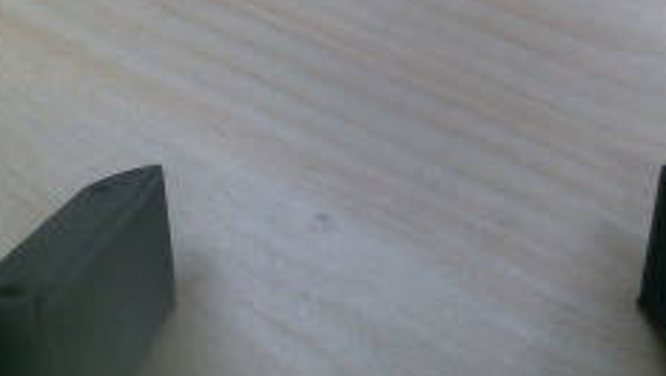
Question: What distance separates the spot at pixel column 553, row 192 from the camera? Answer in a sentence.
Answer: The estimated depth of the spot at pixel column 553, row 192 from the camera is 10.9cm.

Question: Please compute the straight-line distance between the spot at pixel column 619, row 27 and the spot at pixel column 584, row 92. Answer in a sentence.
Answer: Going straight from the spot at pixel column 619, row 27 to the spot at pixel column 584, row 92 covers 2.0cm.

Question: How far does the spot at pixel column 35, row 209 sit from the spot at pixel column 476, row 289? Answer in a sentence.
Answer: The straight-line distance between the spot at pixel column 476, row 289 and the spot at pixel column 35, row 209 is 7.8cm.

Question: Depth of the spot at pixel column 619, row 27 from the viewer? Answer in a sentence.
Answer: In camera coordinates, the spot at pixel column 619, row 27 has a depth of 12.6cm.

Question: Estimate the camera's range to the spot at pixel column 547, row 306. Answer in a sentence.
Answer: From the viewpoint of this photo, the spot at pixel column 547, row 306 is 10.0cm away.

